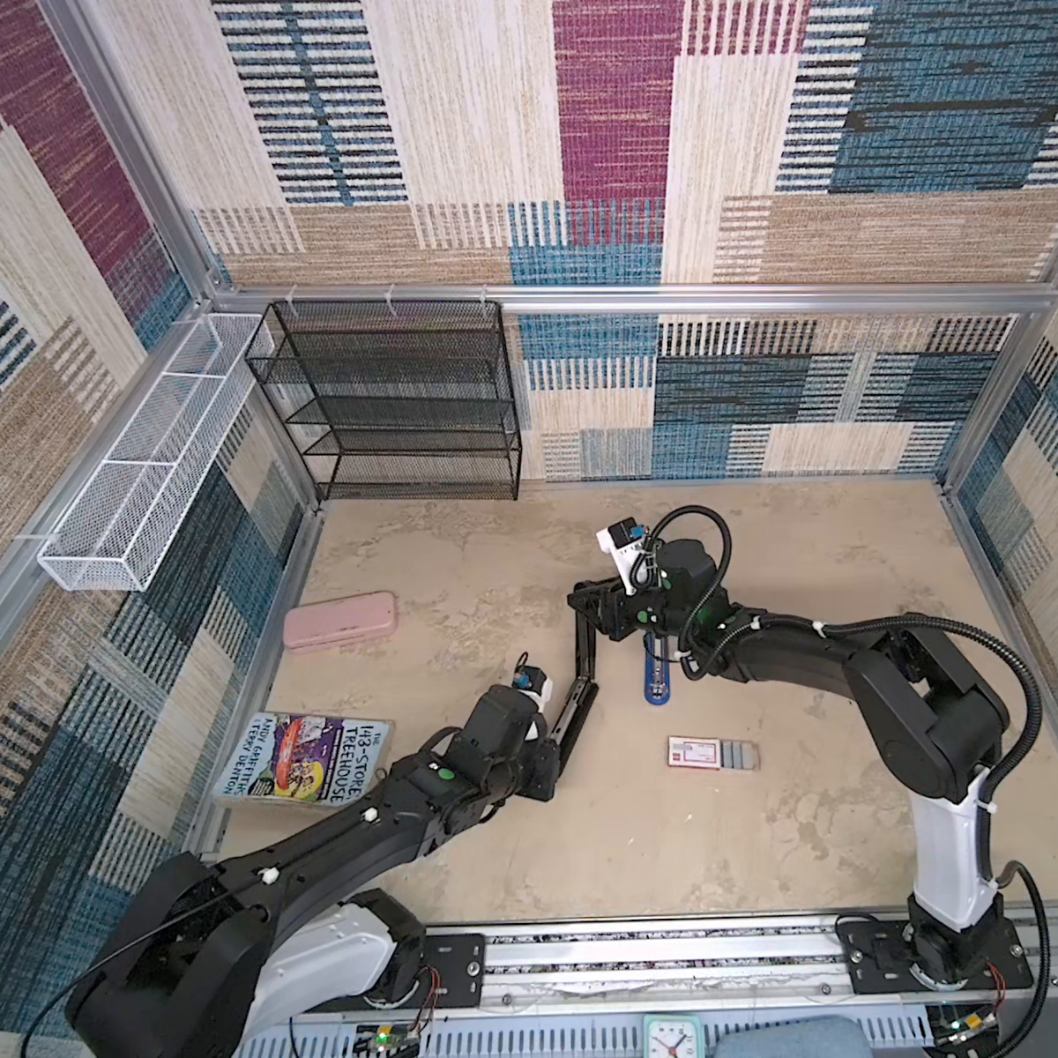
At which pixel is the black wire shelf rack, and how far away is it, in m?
(387, 400), 1.133 m
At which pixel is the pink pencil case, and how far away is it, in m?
(370, 614), 1.030 m
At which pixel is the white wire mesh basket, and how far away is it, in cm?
(130, 513), 73.2 cm
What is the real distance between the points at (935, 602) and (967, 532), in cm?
24.0
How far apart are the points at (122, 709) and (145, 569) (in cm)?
21.3
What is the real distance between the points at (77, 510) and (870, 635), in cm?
78.1
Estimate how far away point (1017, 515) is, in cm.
110.5
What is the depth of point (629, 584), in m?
0.840
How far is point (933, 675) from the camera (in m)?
0.591
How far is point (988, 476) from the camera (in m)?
1.186
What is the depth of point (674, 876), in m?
0.815
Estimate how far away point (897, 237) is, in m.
0.941
